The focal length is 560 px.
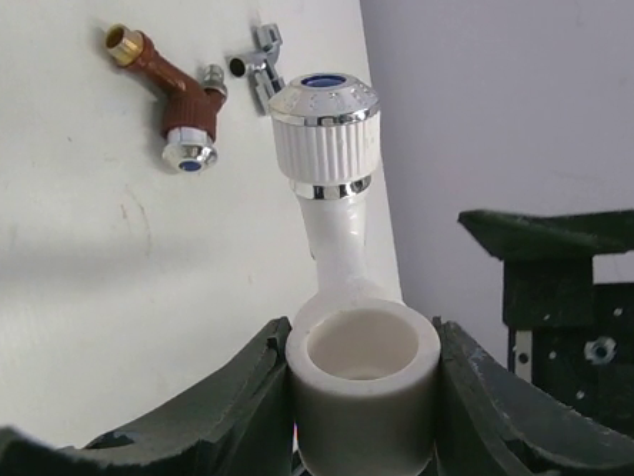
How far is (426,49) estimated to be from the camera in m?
0.82

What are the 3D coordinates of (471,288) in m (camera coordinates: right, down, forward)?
(0.236, 0.076, 0.831)

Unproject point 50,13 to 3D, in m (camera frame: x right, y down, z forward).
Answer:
(-0.155, -0.131, 0.349)

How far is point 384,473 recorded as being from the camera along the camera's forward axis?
0.390 feet

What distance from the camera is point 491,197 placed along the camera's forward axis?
2.632ft

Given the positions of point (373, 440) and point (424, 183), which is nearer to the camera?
point (373, 440)

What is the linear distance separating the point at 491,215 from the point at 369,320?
0.481 ft

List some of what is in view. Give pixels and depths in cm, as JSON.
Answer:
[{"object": "short white pipe fitting", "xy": [363, 400], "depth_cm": 10.9}, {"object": "brown faucet", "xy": [170, 93], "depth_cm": 41.2}]

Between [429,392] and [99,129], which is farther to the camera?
[99,129]

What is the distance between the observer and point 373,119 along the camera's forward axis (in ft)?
0.61

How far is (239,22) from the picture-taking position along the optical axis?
527 mm

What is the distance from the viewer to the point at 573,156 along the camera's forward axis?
74.6cm

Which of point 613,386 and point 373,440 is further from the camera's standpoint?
point 613,386

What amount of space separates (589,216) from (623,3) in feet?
1.90

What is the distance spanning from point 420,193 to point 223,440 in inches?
31.54

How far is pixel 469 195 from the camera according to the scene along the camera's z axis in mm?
819

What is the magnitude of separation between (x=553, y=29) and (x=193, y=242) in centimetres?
58.8

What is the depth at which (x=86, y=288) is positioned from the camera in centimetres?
34.5
